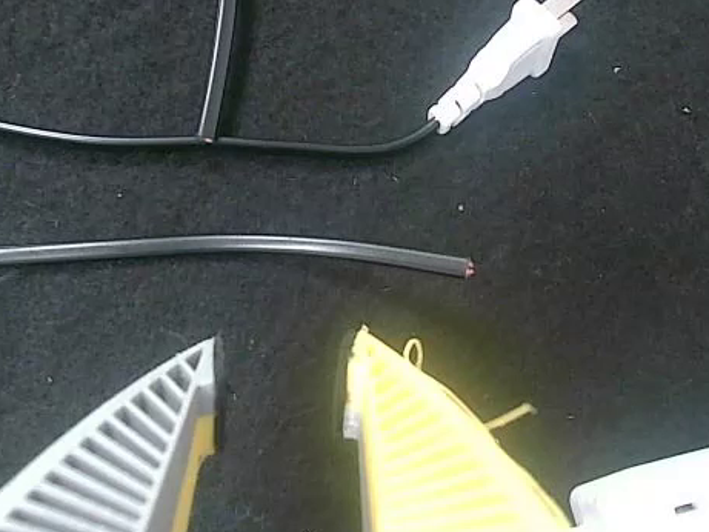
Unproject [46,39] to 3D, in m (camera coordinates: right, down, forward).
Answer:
(-0.086, -0.063, 0.189)

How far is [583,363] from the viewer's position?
0.18 meters

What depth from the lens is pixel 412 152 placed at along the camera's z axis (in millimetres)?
197

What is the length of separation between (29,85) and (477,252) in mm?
129

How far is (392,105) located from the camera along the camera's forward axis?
0.20m

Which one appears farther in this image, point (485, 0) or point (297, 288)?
point (485, 0)

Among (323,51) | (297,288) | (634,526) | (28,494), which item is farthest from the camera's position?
(323,51)

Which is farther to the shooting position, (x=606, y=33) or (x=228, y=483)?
(x=606, y=33)

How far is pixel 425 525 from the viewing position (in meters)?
0.09

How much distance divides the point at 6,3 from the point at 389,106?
11.2 cm

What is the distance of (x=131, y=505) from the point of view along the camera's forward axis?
8.4 centimetres

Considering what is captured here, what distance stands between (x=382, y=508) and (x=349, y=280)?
0.10 metres

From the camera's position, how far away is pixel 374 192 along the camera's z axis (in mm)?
191

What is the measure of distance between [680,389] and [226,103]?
14.1cm

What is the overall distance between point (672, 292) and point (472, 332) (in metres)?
0.06

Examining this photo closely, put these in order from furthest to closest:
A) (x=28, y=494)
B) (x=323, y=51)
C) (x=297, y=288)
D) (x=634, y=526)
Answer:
(x=323, y=51) > (x=297, y=288) > (x=634, y=526) > (x=28, y=494)

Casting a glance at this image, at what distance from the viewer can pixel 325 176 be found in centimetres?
19.0

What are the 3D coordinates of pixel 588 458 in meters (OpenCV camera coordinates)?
(0.056, 0.047, 0.177)

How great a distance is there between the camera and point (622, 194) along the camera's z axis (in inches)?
8.01

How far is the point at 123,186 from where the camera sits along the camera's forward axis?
0.18 meters

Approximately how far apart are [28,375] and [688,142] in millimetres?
191

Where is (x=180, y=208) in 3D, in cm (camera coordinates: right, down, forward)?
(-4.5, -1.5, 17.9)

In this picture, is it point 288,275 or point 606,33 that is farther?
point 606,33
